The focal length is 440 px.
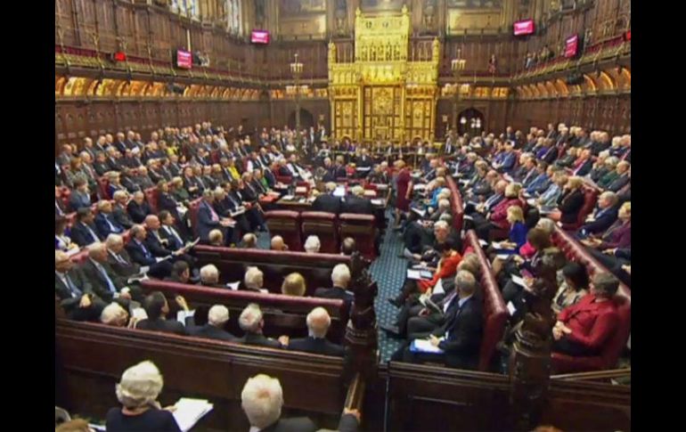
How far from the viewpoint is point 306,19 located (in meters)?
23.5

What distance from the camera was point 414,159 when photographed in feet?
58.3

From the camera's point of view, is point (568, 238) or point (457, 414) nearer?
point (457, 414)

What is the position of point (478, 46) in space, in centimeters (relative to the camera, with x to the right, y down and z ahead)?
(672, -837, 2175)

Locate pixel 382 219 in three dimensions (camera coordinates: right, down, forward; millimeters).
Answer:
(856, 77, 9500)

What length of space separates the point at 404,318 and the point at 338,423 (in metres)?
2.37

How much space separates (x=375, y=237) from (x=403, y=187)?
217 cm

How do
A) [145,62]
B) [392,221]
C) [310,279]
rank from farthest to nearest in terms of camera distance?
1. [145,62]
2. [392,221]
3. [310,279]

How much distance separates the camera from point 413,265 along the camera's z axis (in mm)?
6621

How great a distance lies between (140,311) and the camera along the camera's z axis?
436cm

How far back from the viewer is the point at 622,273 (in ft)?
15.5

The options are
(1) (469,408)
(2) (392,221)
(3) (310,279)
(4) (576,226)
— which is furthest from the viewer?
(2) (392,221)

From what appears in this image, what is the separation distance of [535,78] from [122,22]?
15563 millimetres

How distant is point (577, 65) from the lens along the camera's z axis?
43.8 feet

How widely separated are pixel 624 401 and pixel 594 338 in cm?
114

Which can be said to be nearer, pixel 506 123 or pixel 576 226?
pixel 576 226

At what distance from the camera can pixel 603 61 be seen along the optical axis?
37.9ft

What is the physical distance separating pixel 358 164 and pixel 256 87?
1095 cm

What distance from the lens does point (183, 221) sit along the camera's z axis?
8.05 meters

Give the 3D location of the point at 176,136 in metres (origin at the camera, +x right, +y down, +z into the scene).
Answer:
(-5.97, -2.85, 15.81)

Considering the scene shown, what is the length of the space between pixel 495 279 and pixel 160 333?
11.5 ft

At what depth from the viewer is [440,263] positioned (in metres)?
5.47
